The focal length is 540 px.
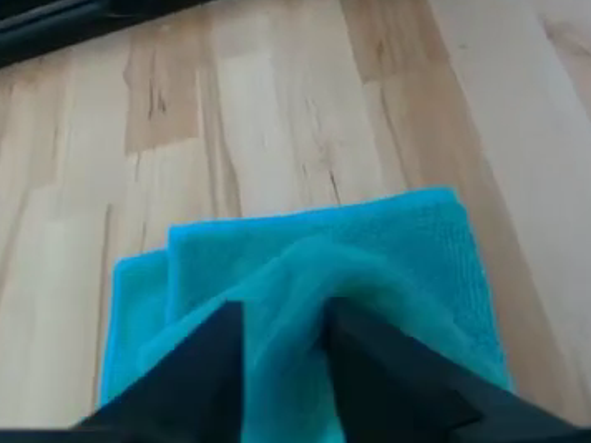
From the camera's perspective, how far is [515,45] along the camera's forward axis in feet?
0.88

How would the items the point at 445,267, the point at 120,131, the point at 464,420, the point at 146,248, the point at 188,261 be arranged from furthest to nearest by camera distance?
1. the point at 120,131
2. the point at 146,248
3. the point at 188,261
4. the point at 445,267
5. the point at 464,420

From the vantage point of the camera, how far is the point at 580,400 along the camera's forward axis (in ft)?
0.62

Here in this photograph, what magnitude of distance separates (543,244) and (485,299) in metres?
0.04

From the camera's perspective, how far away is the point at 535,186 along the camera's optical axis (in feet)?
0.76

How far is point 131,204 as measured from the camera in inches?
10.64

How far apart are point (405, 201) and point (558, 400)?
0.291 ft

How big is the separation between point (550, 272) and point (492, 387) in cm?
15.8

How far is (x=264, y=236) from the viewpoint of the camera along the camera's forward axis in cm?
23.2

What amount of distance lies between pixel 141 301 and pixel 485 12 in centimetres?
22.1

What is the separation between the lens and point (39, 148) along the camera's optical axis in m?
0.31

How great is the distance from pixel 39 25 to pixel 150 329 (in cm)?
23.3

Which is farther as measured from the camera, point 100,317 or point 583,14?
point 583,14

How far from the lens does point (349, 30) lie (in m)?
0.30

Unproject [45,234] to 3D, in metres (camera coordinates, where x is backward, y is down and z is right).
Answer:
(-0.273, 0.007, -0.133)

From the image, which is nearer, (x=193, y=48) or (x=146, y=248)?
(x=146, y=248)

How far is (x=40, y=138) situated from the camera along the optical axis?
0.31 meters

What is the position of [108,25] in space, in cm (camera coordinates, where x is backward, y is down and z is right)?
(-34.0, -12.8, -12.2)

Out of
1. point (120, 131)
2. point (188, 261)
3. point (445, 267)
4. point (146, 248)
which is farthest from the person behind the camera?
point (120, 131)

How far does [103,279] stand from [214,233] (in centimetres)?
6.3

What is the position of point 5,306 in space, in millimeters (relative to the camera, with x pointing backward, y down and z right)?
(-256, 43, -147)

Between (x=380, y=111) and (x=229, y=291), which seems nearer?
(x=229, y=291)

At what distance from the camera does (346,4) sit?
1.010 feet
